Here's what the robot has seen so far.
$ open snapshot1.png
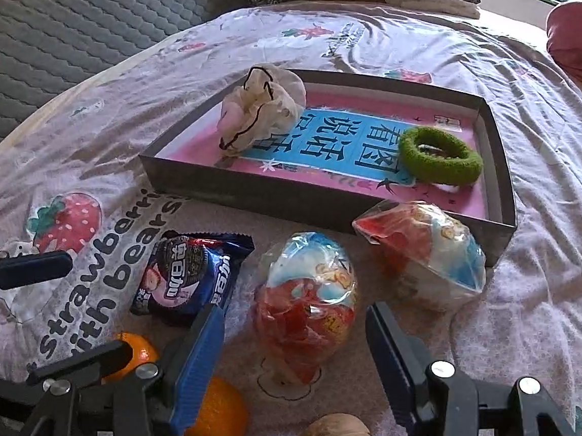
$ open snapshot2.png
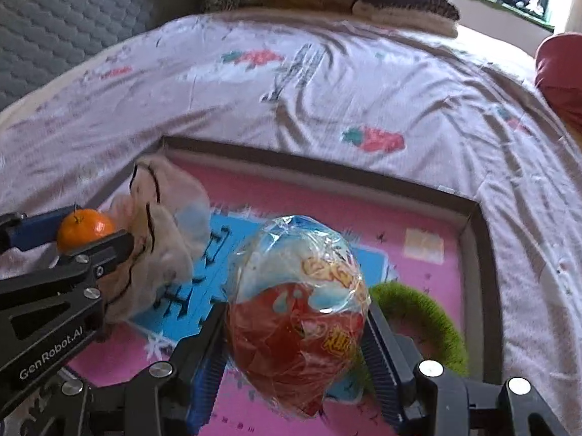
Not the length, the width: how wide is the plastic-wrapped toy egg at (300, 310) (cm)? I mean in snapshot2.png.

4.5cm

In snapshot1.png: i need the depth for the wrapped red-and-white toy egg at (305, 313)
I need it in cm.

12.3cm

